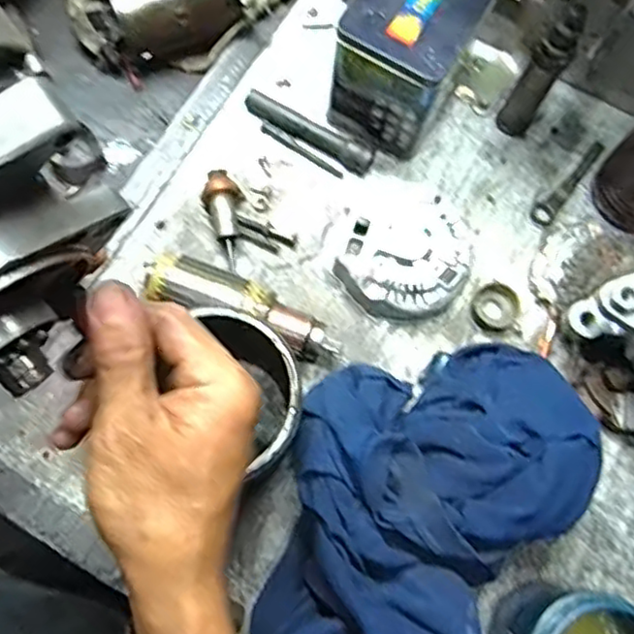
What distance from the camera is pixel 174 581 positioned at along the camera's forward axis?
0.869 feet

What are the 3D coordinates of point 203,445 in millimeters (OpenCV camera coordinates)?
(-45, 51, 268)

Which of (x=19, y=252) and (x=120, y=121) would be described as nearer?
(x=19, y=252)

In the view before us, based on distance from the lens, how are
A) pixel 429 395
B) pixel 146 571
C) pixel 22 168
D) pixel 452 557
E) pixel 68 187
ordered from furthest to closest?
pixel 68 187 > pixel 429 395 > pixel 452 557 > pixel 146 571 > pixel 22 168

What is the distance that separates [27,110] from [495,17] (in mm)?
548

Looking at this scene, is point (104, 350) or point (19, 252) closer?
point (19, 252)

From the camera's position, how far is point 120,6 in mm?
590

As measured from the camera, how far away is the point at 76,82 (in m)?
0.641

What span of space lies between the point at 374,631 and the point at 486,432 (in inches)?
6.19

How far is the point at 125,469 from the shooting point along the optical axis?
262mm

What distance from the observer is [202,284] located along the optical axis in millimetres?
518

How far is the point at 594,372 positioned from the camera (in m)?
0.555

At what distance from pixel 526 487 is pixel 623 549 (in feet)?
0.451

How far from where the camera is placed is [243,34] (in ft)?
2.090

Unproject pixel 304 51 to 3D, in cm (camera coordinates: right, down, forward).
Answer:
(-1.2, -25.6, 64.0)

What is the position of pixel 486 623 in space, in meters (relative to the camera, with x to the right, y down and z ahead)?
(0.125, 0.227, 0.511)

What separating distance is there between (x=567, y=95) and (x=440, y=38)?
0.652ft

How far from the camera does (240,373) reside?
28.8cm

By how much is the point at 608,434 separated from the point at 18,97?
509mm

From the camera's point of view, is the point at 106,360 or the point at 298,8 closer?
the point at 106,360

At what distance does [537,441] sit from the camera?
0.482m

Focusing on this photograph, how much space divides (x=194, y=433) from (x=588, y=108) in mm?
535

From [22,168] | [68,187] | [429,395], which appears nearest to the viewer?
[22,168]
